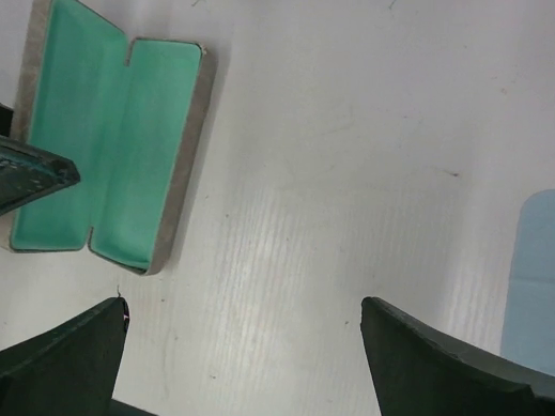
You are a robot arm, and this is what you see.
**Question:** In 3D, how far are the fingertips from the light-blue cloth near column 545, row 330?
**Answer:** 185 mm

